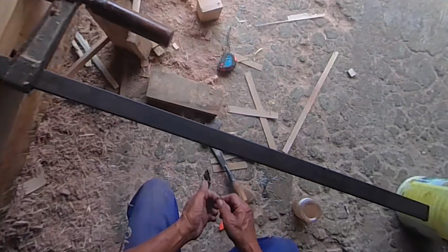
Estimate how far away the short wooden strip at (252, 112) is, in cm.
119.0
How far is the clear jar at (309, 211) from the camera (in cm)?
113.7
